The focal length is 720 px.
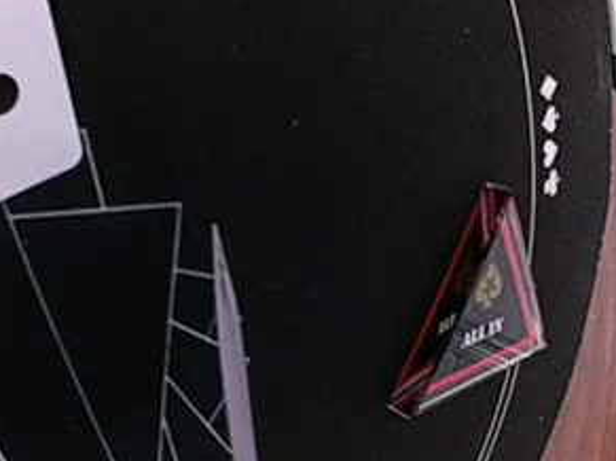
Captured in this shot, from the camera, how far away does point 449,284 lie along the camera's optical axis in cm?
20.2

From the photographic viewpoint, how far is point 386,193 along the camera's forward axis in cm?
17.6

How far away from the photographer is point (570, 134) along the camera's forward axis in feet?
0.74

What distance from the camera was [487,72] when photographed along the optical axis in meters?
0.19

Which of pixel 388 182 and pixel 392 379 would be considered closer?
pixel 388 182

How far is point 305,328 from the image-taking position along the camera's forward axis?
17.0 cm

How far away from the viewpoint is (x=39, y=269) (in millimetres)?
122

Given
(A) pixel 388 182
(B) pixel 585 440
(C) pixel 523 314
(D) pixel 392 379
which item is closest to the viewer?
(A) pixel 388 182

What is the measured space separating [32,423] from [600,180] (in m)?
0.21

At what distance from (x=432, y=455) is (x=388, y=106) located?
0.389 ft

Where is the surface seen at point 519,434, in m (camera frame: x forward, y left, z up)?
(0.261, -0.082, -0.078)

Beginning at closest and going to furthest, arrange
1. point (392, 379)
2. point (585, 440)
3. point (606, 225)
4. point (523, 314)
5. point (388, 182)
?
point (388, 182)
point (392, 379)
point (523, 314)
point (606, 225)
point (585, 440)

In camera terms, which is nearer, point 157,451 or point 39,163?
point 39,163

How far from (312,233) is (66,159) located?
62 millimetres

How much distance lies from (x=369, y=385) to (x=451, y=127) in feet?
0.24

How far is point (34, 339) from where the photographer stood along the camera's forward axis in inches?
4.92

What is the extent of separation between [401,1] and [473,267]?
79 millimetres

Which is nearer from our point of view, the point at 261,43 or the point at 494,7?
the point at 261,43

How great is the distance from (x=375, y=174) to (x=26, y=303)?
8.7 centimetres

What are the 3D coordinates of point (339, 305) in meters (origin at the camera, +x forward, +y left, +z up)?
(0.175, -0.008, -0.018)

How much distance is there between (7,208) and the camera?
0.12 meters

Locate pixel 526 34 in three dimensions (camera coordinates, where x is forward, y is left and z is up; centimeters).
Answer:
(19.6, -6.3, 5.7)

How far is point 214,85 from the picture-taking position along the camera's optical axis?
0.14 meters
